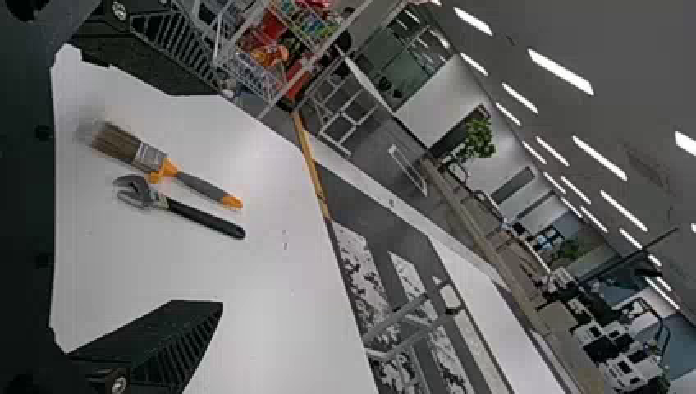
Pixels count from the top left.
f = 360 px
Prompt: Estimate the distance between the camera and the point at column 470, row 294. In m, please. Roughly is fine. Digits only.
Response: 1.3

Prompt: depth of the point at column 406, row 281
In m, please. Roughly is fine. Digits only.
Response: 3.0

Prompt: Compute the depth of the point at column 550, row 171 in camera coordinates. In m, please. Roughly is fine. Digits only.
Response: 7.8

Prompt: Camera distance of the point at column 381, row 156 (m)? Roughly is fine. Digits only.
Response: 5.6

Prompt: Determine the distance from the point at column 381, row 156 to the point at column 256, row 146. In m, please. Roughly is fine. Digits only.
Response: 4.8

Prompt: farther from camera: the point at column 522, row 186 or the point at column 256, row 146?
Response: point at column 522, row 186

